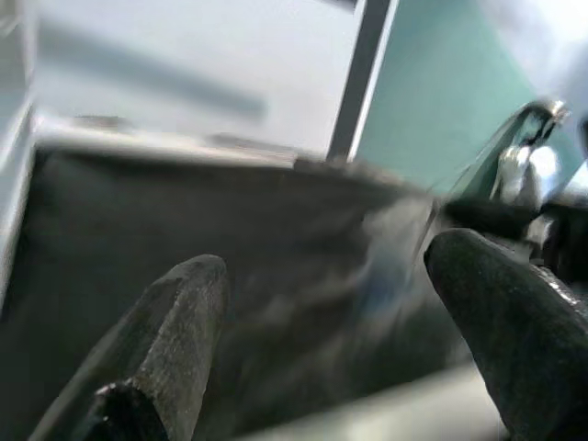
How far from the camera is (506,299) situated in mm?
71

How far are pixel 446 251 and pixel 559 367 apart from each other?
0.129 feet

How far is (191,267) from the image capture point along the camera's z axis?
0.276 ft

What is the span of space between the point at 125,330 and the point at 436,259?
0.250ft

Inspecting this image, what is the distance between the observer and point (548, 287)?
6.7 cm

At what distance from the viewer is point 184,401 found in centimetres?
6.7

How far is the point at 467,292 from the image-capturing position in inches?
3.31

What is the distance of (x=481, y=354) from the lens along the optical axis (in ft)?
0.26

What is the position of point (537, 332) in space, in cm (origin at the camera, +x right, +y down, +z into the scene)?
(4.0, 1.9, 6.3)

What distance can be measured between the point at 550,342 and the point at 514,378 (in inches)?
0.46

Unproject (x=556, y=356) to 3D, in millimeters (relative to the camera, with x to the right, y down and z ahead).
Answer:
(41, 22, 59)

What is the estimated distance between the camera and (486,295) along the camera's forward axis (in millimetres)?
77

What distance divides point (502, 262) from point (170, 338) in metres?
0.07

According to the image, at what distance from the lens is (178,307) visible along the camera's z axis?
0.07 meters

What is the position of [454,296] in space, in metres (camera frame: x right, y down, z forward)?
(0.037, 0.018, 0.090)

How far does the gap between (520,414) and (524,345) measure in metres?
0.01

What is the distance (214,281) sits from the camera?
8.6 centimetres
